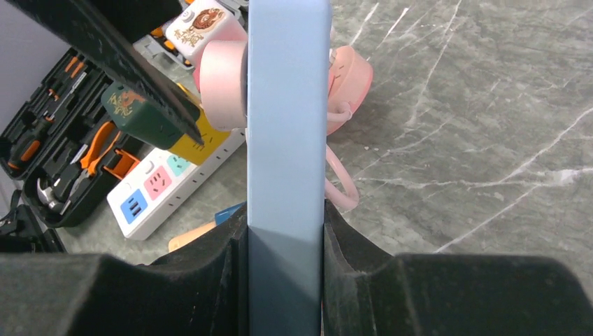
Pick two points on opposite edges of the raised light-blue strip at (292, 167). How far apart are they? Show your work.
Physical size ≈ 2.6 cm
Edge pixels: (248, 166), (324, 169)
Size in pixels = √((324 - 248)² + (169 - 166)²) = 76 px
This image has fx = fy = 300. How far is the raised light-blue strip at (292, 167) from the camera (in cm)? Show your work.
Depth = focal length · physical size / size in pixels = 300 · 2.6 / 76 = 10.3 cm
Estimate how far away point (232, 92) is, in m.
0.11
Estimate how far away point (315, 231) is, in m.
0.10
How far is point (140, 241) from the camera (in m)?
0.40
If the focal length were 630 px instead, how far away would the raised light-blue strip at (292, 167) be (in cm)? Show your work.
Depth = focal length · physical size / size in pixels = 630 · 2.6 / 76 = 21.6 cm
